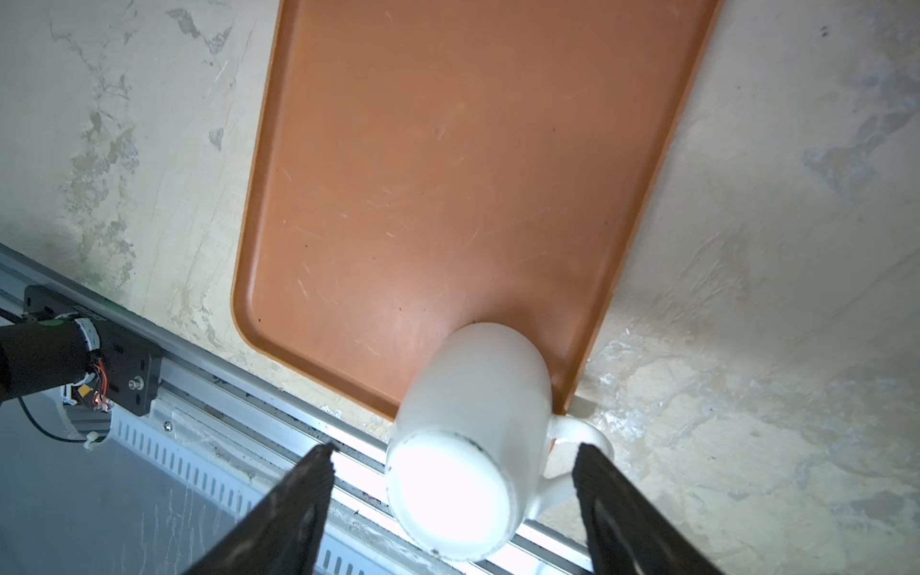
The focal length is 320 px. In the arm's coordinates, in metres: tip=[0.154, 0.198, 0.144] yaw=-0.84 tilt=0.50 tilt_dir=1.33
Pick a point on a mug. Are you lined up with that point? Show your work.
Mug: pixel (477, 428)
Going straight down, the gripper lands at: (474, 420)
Offset right in the picture ≈ 0.001 m
Offset up in the picture ≈ -0.002 m
Picture right, in the arm's axes = (cos(yaw), sin(yaw)) = (cos(-0.84), sin(-0.84)) = (0.667, -0.745)
Picture up, in the arm's axes = (-sin(yaw), cos(yaw)) = (0.745, 0.667)
Move = offset right × picture right + offset up × picture up = 0.001 × (0.667, -0.745) + (-0.002) × (0.745, 0.667) = (-0.001, -0.002) m
Target = tip + move = (0.154, 0.198) + (-0.001, -0.002) = (0.153, 0.196) m
Distance to move = √((-0.001)² + (-0.002)²) = 0.002 m
Lined up (within 0.02 m)? 0.002 < 0.02, so yes
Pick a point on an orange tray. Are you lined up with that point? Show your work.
Orange tray: pixel (467, 130)
Going straight down, the gripper lands at: (474, 420)
Offset right in the picture ≈ -0.026 m
Offset up in the picture ≈ 0.137 m
Picture right, in the arm's axes = (cos(yaw), sin(yaw)) = (cos(-0.84), sin(-0.84)) = (0.667, -0.745)
Picture up, in the arm's axes = (-sin(yaw), cos(yaw)) = (0.745, 0.667)
Move = offset right × picture right + offset up × picture up = -0.026 × (0.667, -0.745) + 0.137 × (0.745, 0.667) = (0.085, 0.111) m
Target = tip + move = (0.154, 0.198) + (0.085, 0.111) = (0.239, 0.309) m
Distance to move = √(0.085² + 0.111²) = 0.140 m
Lined up (within 0.02 m)? 0.140 ≥ 0.02, so no
